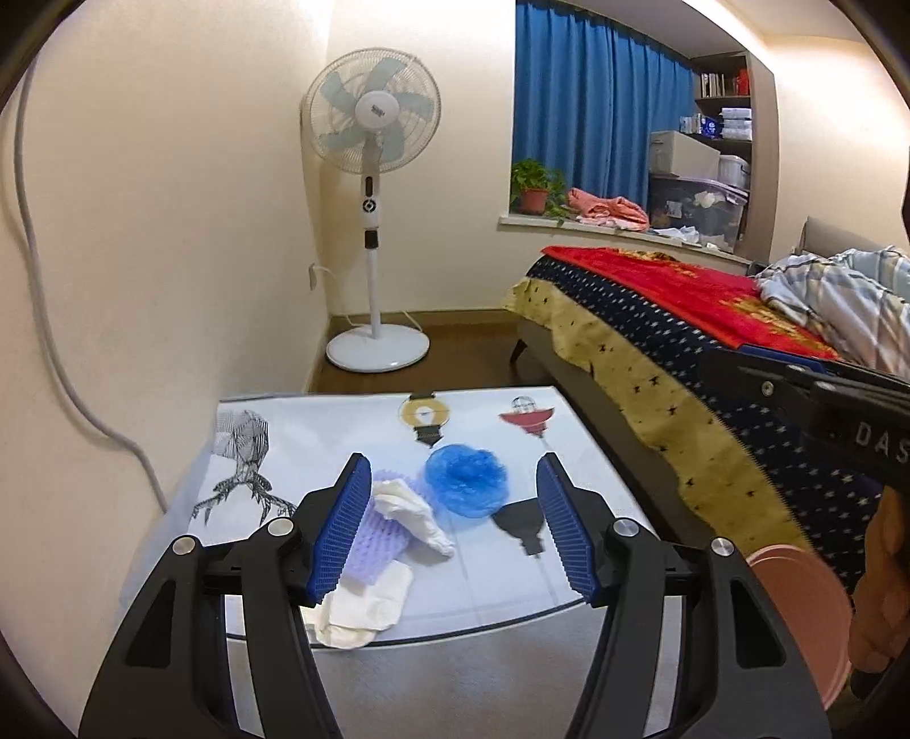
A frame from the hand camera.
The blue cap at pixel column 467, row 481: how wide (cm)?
9.0

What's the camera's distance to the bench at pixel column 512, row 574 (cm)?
26.2

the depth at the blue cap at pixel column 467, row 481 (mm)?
342

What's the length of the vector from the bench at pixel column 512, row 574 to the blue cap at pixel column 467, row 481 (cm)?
10.9

